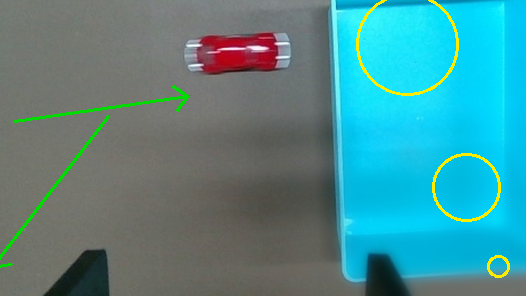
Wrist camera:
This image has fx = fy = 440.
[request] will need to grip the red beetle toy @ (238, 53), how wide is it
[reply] Maybe 4.1 centimeters.
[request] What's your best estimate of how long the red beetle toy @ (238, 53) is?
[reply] Approximately 12.9 centimeters.
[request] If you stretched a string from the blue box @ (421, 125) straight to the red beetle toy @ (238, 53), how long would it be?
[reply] Roughly 25.2 centimeters.
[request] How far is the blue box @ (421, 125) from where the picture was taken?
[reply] Depth: 56.5 centimeters.
